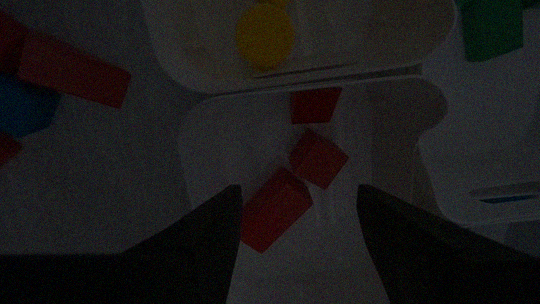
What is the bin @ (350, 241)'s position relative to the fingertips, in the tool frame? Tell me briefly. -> Estimate: 6.5 centimetres right, 11.2 centimetres down and 11.4 centimetres forward.
